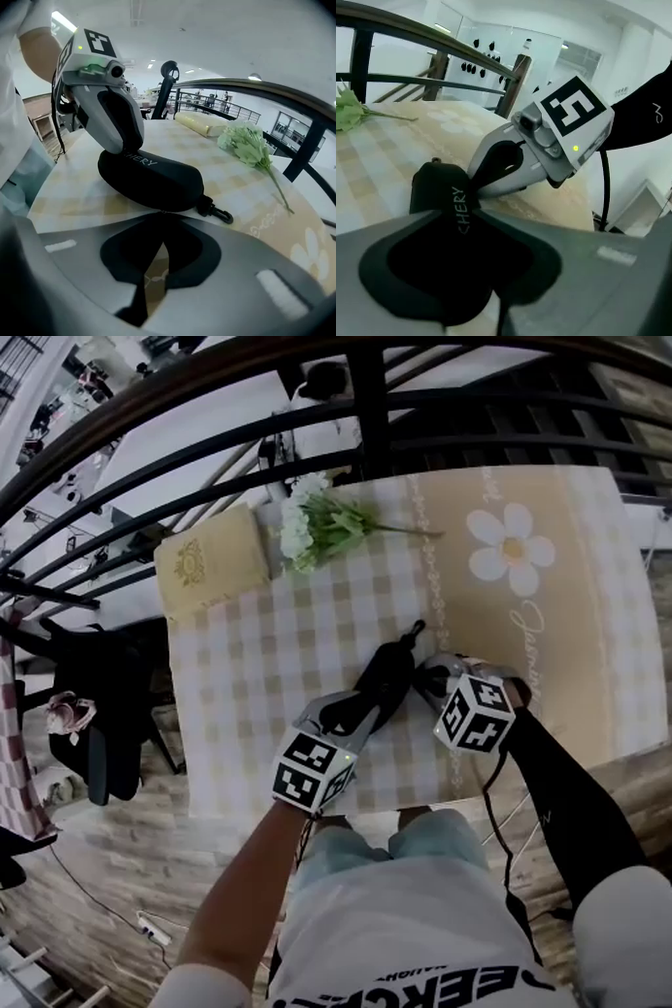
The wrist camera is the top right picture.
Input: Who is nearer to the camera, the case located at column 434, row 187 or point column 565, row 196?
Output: The case located at column 434, row 187, I think.
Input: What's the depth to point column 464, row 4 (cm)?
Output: Somewhere near 217.9 centimetres.
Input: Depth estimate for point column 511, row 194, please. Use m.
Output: Around 0.257 metres.
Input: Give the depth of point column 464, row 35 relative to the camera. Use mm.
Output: It's 2956 millimetres away.
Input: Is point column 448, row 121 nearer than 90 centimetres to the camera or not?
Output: Yes
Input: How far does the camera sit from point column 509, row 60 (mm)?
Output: Close to 3108 millimetres.
